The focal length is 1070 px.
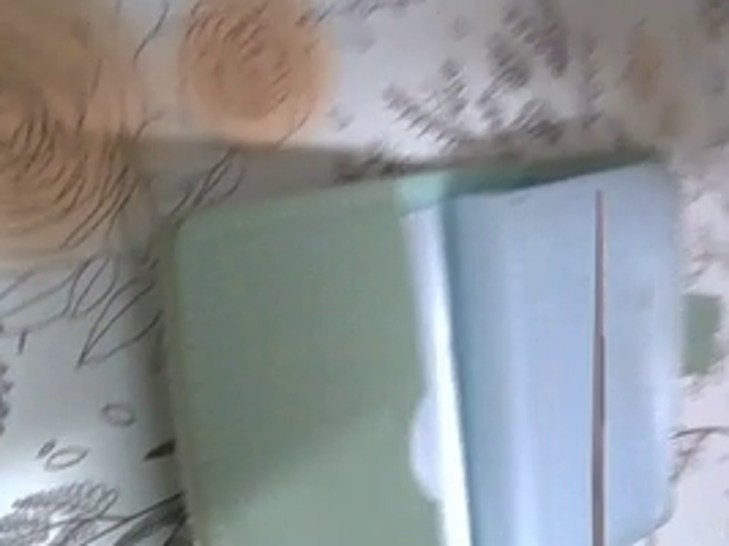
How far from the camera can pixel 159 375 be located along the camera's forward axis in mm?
180

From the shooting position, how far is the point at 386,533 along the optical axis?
20.3 centimetres

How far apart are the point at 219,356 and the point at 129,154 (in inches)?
1.33

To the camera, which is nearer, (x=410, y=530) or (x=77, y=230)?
(x=77, y=230)

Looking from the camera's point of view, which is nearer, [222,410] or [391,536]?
[222,410]

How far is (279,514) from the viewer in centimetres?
18.4

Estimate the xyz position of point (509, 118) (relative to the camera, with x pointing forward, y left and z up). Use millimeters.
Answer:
(233, -32, 34)

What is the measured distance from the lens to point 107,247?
17.2 cm

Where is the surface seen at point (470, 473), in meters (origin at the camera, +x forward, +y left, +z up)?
(0.218, -0.022, -0.041)

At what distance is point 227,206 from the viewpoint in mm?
186

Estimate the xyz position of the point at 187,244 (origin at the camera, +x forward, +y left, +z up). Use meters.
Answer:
(0.176, 0.027, 0.004)

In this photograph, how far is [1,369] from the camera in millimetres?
162

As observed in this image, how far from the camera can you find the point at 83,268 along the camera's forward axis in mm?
170

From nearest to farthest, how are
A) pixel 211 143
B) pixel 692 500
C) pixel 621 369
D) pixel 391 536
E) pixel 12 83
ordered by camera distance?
1. pixel 12 83
2. pixel 211 143
3. pixel 391 536
4. pixel 621 369
5. pixel 692 500

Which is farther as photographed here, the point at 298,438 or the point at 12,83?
the point at 298,438

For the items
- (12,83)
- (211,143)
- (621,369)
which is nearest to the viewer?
(12,83)

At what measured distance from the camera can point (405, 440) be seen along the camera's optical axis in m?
0.20

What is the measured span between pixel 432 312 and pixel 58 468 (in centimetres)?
7.6

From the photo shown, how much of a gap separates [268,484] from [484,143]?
8.8 centimetres

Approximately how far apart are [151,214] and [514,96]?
91 millimetres

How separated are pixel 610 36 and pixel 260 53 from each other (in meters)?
0.10

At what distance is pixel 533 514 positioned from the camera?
0.750 ft
